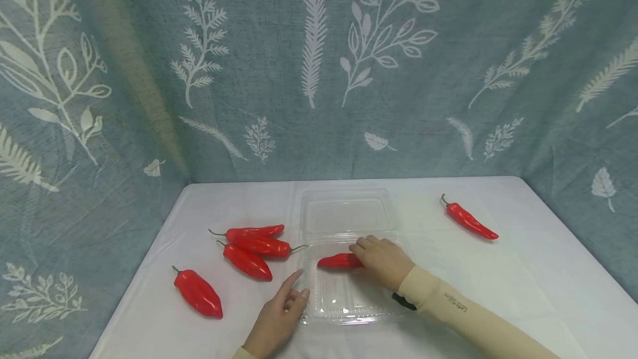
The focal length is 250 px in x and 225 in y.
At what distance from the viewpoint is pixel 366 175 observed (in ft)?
2.35

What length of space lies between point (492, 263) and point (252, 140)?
631 millimetres

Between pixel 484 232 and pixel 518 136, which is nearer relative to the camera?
pixel 484 232

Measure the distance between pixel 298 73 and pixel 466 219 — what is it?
0.53 m

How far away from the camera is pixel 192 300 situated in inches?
17.69

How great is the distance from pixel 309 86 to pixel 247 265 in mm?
422

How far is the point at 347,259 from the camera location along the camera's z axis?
0.52 m

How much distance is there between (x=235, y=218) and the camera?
60.7cm

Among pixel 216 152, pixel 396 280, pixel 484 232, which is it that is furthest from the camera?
pixel 216 152

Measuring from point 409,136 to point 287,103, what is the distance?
0.31m

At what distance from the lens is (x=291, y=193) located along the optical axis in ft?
2.22

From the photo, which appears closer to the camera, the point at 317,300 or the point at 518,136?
the point at 317,300

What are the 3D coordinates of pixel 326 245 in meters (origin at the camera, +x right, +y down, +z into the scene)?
(-0.007, 0.165, 0.549)

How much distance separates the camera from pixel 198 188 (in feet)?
2.26

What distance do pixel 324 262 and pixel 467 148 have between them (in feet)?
1.64

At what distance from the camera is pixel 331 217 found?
2.005 feet

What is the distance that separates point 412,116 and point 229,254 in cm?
53.3

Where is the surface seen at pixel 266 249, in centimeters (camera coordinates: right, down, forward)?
(-13.3, 16.5, 51.5)

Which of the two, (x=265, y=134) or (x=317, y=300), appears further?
(x=265, y=134)

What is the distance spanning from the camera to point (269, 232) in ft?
1.80

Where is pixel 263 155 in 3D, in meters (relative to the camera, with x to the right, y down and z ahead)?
(-0.176, -0.066, 0.649)

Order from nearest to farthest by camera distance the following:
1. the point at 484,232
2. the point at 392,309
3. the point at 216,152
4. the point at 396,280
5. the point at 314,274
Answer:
1. the point at 396,280
2. the point at 392,309
3. the point at 314,274
4. the point at 484,232
5. the point at 216,152

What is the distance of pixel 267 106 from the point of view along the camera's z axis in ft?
1.78
